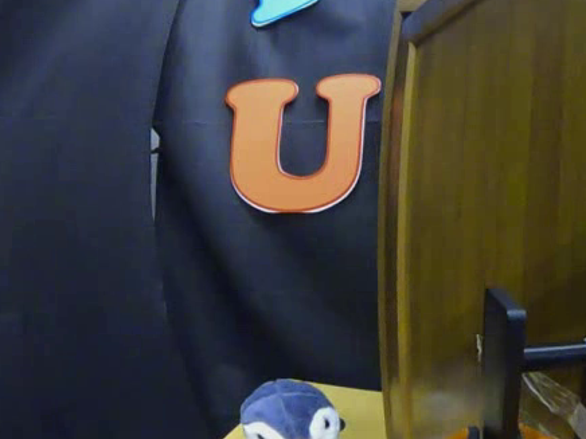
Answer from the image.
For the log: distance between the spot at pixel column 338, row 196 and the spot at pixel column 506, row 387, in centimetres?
70.5 cm

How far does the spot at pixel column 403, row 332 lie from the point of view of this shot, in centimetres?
32.7 cm

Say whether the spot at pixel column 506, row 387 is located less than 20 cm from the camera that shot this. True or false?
True

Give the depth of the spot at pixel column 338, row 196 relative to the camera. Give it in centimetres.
79.6 cm

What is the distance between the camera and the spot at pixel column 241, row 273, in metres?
0.890 m

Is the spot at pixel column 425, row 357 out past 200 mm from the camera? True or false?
True

